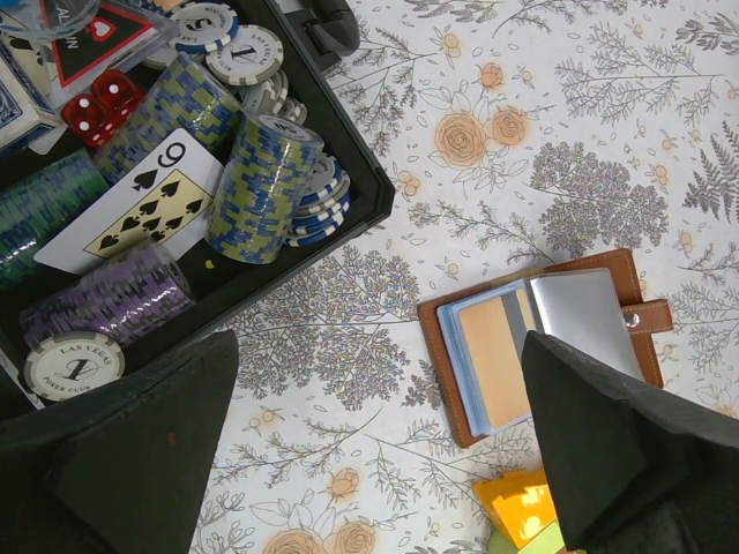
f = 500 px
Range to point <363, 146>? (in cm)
28.2 cm
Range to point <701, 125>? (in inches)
16.1 in
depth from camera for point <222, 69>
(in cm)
25.6 cm
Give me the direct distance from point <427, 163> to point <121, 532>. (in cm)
30.0 cm
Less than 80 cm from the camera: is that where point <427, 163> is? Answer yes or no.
yes
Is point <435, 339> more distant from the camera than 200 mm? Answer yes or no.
yes
